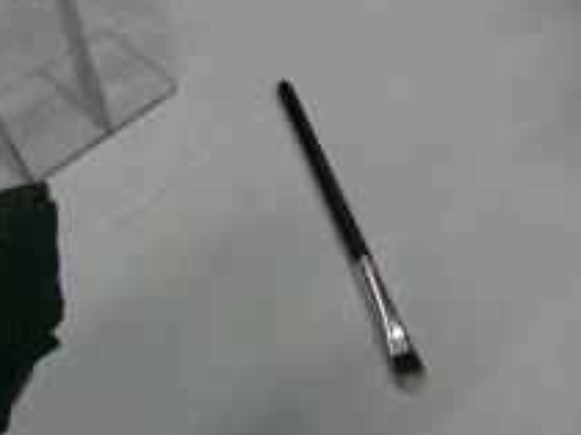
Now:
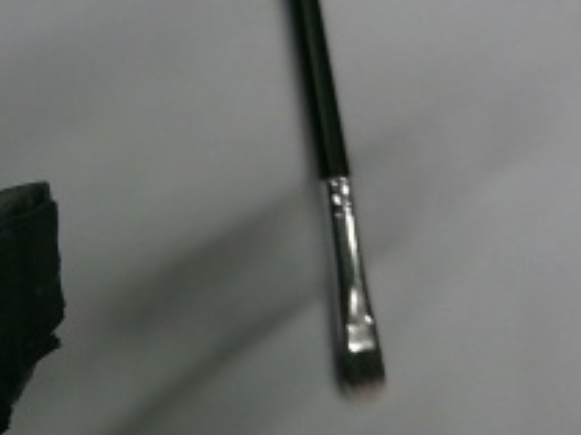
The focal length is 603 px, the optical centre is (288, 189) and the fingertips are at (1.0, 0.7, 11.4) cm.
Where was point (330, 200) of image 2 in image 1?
[364, 275]
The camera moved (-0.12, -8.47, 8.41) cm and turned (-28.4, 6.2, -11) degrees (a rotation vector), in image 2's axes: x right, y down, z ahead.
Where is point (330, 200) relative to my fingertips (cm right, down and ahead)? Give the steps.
In image 1: (364, 275)
Lens distortion: small
Without the rotation = (364, 275) rotated by (28.4, -6.2, 11) degrees = (311, -24)
Shift in y = -24 - 200 = -224 px
Pixels from centre = -24 - 189 = -213 px
Depth = (focal length * move down - pixels from centre * move ahead) / shift = (603 * (-8.47) - (-213) * 8.41) / (-224) = (-5107.41 - (-1791.33)) / (-224) = -3316.08 / (-224) = 14.8 cm
Right of the camera = (x - centre x) * depth / focal length = (330 - 288) * 14.8 / 603 = 1.0 cm
Down from the camera = (y - centre y) * depth / focal length = (200 - 189) * 14.8 / 603 = 0.3 cm
Offset = (right, down, depth) - fingertips = (1.0, 0.3, 14.8) - (1.0, 0.7, 11.4) = (0.0, -0.4, 3.4) cm
If I closed now, would that point be between the fingertips? no
